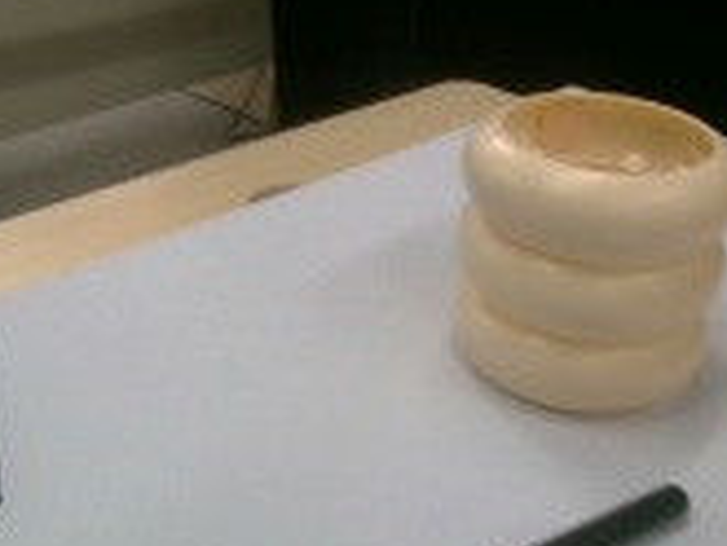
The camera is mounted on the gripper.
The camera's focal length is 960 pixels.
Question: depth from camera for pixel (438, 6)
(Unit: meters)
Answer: Measured from the camera, pixel (438, 6) is 1.45 meters away.

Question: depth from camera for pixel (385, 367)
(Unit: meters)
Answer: Measured from the camera, pixel (385, 367) is 0.39 meters away.

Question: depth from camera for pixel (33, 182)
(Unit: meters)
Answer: Measured from the camera, pixel (33, 182) is 1.69 meters away.

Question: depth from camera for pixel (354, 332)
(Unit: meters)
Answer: Measured from the camera, pixel (354, 332) is 0.41 meters away.

